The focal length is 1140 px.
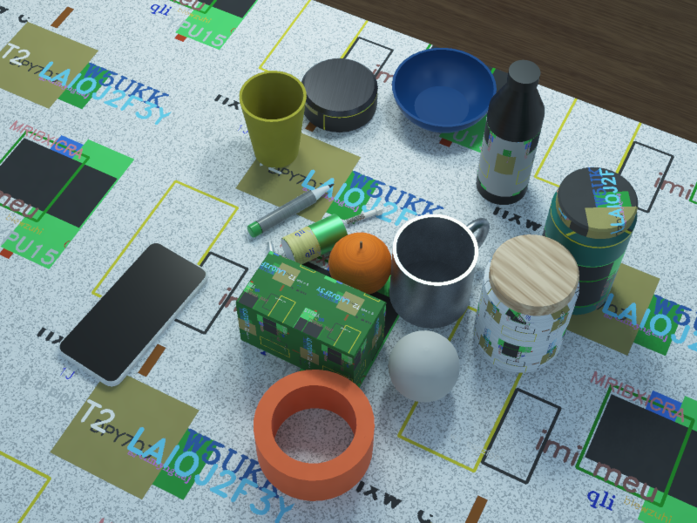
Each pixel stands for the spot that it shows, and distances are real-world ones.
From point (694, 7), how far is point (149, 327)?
196.0 centimetres

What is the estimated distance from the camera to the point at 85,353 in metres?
1.09

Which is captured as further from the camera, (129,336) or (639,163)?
(639,163)

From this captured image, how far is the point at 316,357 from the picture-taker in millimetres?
1061

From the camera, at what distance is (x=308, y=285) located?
41.82 inches

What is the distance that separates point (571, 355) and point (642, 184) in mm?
230

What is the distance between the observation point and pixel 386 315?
1130mm

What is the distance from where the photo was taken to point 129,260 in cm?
116.3

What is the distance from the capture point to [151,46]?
1.32 meters

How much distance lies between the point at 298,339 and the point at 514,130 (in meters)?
0.29

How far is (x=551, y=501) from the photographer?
102.7cm

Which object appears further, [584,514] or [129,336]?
[129,336]

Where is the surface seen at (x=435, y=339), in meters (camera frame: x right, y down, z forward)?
(0.079, 0.071, 1.044)

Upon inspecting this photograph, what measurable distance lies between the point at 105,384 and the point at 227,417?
0.12 metres

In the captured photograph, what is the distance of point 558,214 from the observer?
3.388 ft

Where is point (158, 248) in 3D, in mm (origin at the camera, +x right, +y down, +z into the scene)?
(-194, -13, 1161)

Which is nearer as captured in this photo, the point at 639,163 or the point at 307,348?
the point at 307,348

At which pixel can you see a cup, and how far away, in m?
(274, 104), 1.218 m
